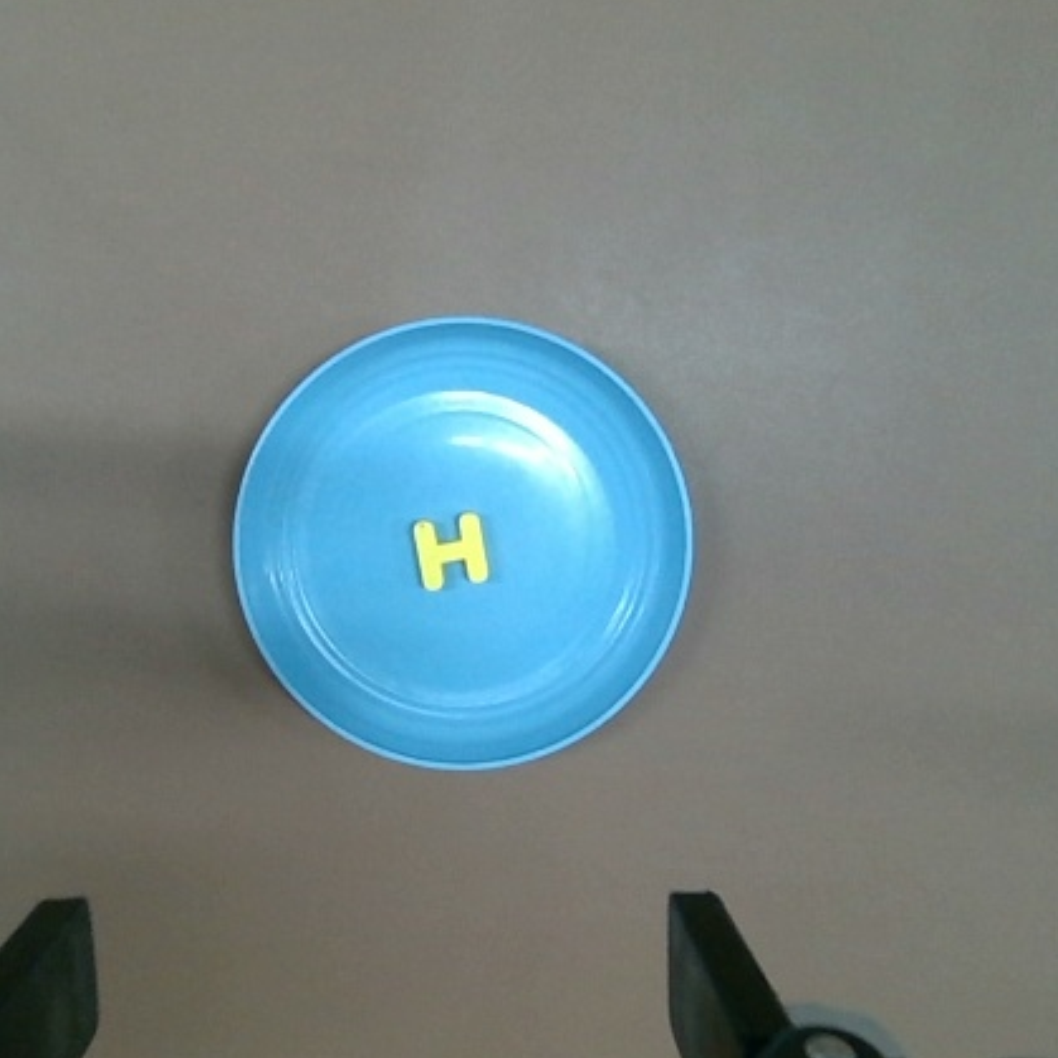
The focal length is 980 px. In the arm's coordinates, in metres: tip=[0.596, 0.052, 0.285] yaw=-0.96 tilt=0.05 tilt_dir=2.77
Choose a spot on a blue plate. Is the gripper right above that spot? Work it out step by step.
Blue plate: at (342, 652)
Going straight down, the gripper lands at: (442, 595)
Offset right in the image ≈ -0.046 m
Offset up in the image ≈ -0.026 m
Image right, in the arm's axes = (cos(yaw), sin(yaw)) = (cos(-0.96), sin(-0.96)) = (0.574, -0.819)
Image up, in the arm's axes = (-sin(yaw), cos(yaw)) = (0.819, 0.574)
Move = offset right × image right + offset up × image up = -0.046 × (0.574, -0.819) + (-0.026) × (0.819, 0.574) = (-0.048, 0.023) m
Goal = tip + move = (0.596, 0.052) + (-0.048, 0.023) = (0.548, 0.075) m
Length of the move = √((-0.048)² + 0.023²) = 0.053 m
Lined up (within 0.02 m)? 0.053 ≥ 0.02, so no
